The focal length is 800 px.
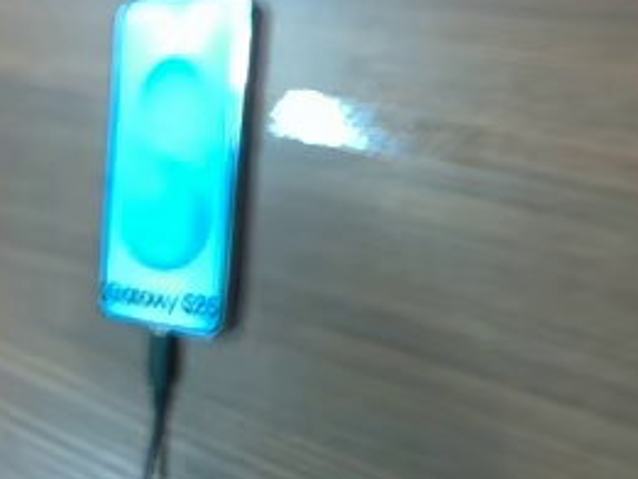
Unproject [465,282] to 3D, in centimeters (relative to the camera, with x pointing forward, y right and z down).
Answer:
(29.7, 5.5, 1.6)

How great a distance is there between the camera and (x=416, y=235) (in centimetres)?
30.6

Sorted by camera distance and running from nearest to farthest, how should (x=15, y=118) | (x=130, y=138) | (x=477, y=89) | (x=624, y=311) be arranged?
(x=624, y=311), (x=477, y=89), (x=130, y=138), (x=15, y=118)

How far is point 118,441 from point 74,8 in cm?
20.8

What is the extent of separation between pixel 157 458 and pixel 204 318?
7.5 centimetres

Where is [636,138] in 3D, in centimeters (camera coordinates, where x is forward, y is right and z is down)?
(27.1, 10.8, -3.4)

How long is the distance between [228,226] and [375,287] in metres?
0.069

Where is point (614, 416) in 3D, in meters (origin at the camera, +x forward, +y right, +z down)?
(0.272, 0.103, 0.062)

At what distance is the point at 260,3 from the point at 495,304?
0.159 meters

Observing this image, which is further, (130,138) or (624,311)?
(130,138)

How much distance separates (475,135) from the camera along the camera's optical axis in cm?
29.7

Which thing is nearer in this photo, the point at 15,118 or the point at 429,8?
the point at 429,8

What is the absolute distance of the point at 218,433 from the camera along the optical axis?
345 mm

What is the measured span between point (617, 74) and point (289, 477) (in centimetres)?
20.1

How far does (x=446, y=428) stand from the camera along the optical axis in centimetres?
29.9

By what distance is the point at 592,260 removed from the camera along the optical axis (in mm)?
276

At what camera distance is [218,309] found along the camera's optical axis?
0.336 meters

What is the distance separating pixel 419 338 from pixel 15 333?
0.712 ft

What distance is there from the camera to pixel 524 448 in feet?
0.936

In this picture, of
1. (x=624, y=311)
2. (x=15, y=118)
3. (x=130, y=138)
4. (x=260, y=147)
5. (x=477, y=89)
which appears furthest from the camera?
(x=15, y=118)

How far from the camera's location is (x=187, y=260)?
13.55 inches

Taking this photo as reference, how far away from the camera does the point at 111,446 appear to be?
37.3cm

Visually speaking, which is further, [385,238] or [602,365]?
[385,238]
